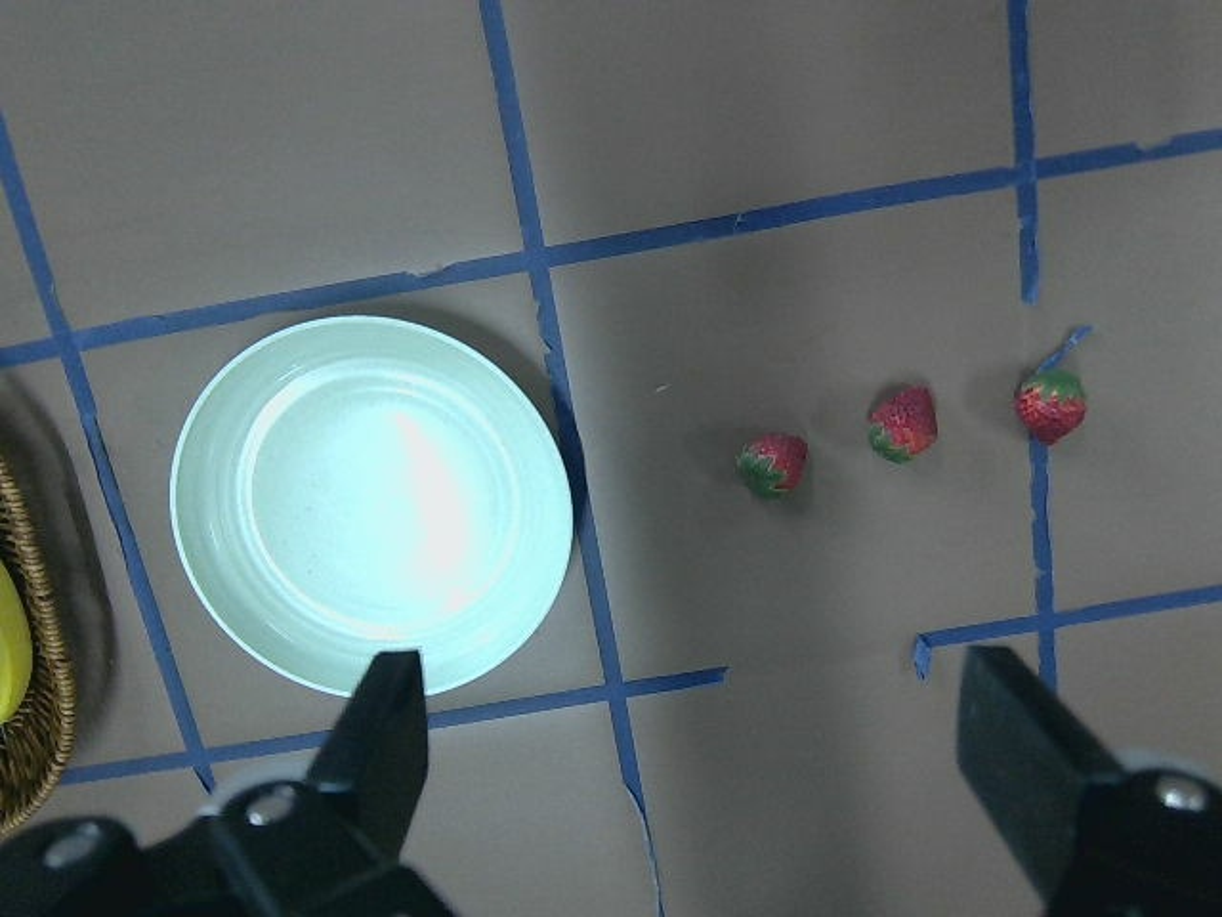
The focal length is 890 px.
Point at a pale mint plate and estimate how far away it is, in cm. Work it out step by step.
Location: (371, 486)
Endpoints: (172, 509), (569, 501)
Span in pixels = √((569 − 172)² + (509 − 501)²) = 397 px
Physical span ≈ 19.5 cm
Depth = focal length × physical span ÷ span in pixels = 890 × 19.5 ÷ 397 = 43.7 cm
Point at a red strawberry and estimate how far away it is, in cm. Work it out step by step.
Location: (1051, 402)
Endpoints: (1033, 375), (1070, 431)
Span in pixels = √((1070 − 1033)² + (431 − 375)²) = 67 px
Physical span ≈ 3.2 cm
Depth = focal length × physical span ÷ span in pixels = 890 × 3.2 ÷ 67 = 42.5 cm
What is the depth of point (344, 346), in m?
0.428
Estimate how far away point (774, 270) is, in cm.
43.6
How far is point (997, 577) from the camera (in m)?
0.481
